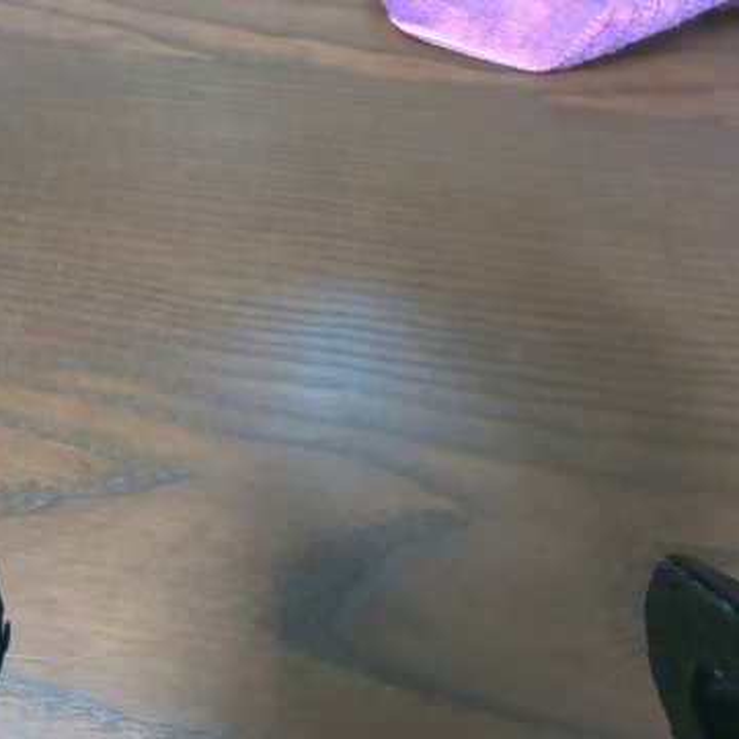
| the purple cloth near x=532, y=33 separation from fingertips | 26.8 cm |
